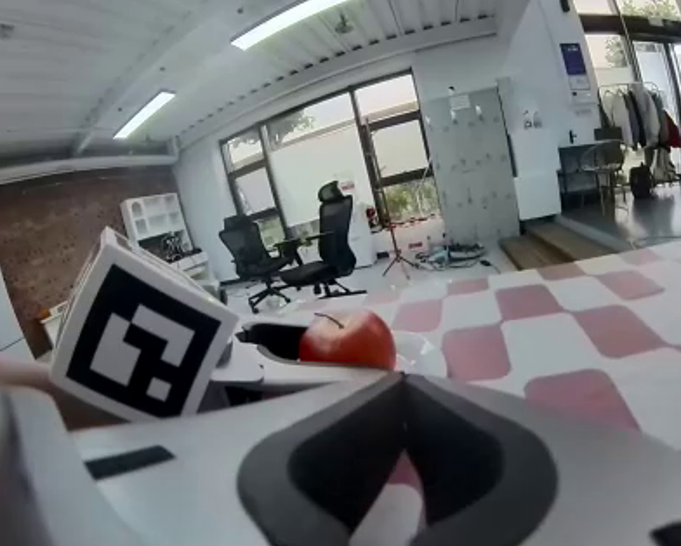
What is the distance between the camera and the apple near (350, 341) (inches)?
It's about 7.5 in away.
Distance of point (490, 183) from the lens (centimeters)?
241.5 cm.
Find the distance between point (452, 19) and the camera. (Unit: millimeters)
Somewhere near 2101 mm.
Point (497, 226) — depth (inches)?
Estimated at 99.7 in.
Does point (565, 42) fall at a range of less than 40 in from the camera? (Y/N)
N
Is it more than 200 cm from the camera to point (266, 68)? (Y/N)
Y
